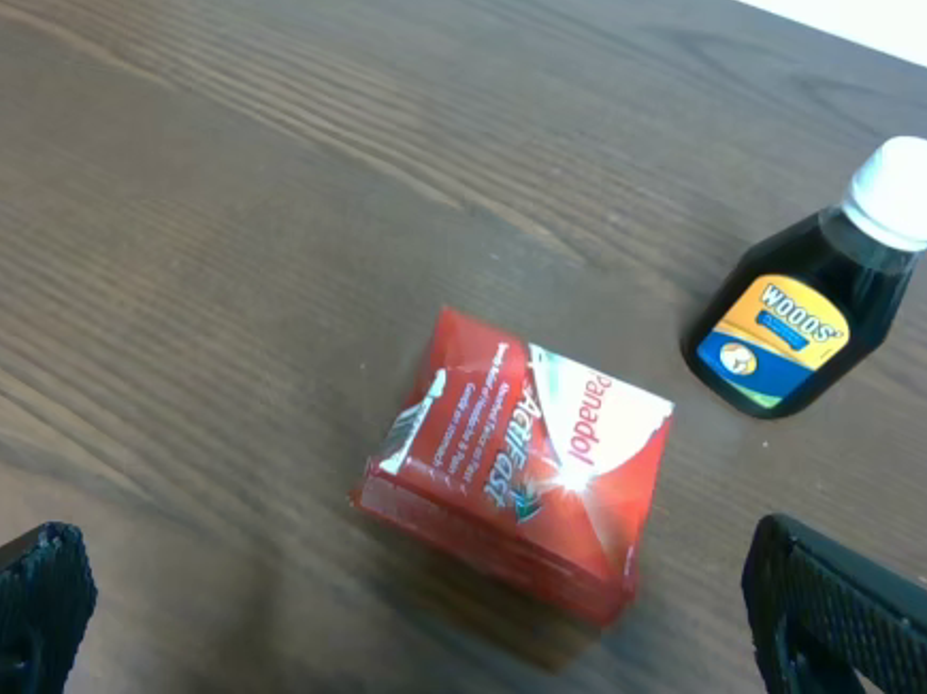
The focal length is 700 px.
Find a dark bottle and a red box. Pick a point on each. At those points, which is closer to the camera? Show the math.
Dark bottle: at (795, 318), depth ≈ 23.4 cm
Red box: at (512, 467), depth ≈ 20.4 cm
Depths: 20.4 < 23.4
Closer to the camera: red box
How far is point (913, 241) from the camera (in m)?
0.20
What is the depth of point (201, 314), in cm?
26.3
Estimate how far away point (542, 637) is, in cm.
20.8
